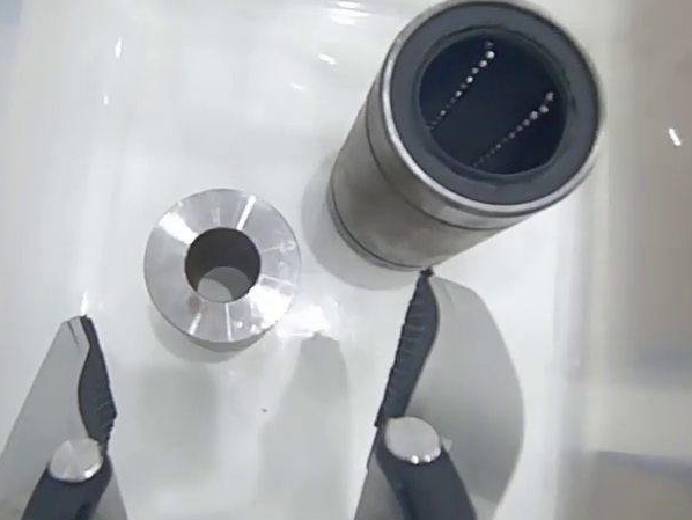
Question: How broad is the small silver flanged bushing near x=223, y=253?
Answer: ~3.7cm.

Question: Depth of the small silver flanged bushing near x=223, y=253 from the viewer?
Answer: ~13.9cm.

